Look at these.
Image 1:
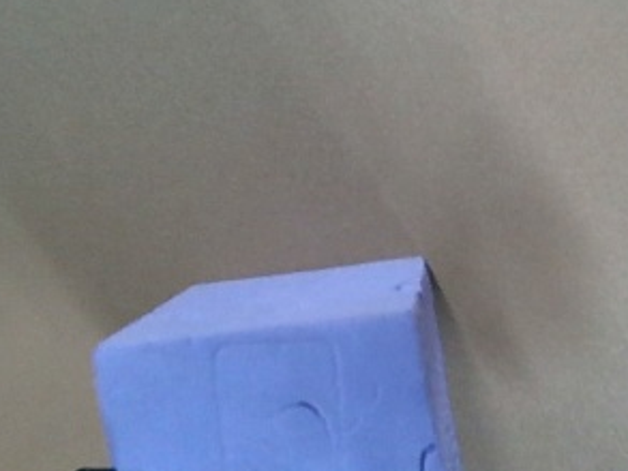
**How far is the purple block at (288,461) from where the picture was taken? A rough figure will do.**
139 mm

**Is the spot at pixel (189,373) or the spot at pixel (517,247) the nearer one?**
the spot at pixel (189,373)

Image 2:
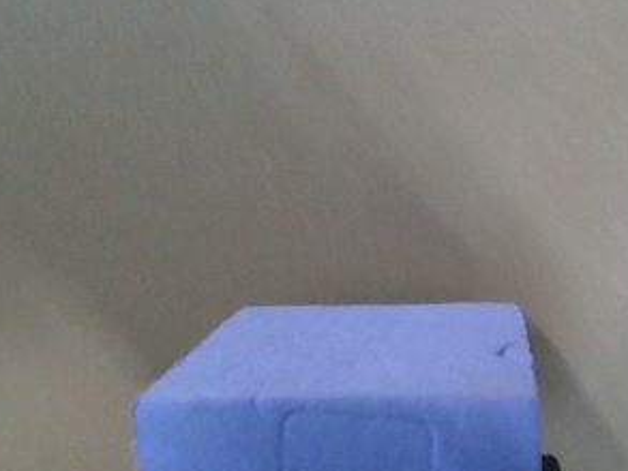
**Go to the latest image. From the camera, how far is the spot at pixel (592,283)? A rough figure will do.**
182 mm

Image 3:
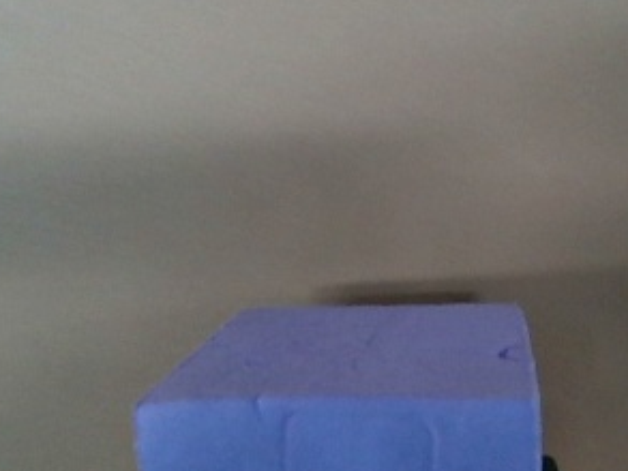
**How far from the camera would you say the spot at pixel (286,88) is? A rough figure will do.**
185 mm

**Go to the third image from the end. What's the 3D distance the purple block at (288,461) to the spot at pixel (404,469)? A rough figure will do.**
19 mm

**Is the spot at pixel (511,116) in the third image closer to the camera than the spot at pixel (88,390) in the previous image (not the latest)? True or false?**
true

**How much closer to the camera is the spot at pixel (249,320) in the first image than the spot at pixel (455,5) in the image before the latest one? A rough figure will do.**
34 mm

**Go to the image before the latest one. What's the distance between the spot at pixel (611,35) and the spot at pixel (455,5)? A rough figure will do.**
35 mm

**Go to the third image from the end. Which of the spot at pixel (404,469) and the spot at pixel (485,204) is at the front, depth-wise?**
the spot at pixel (404,469)

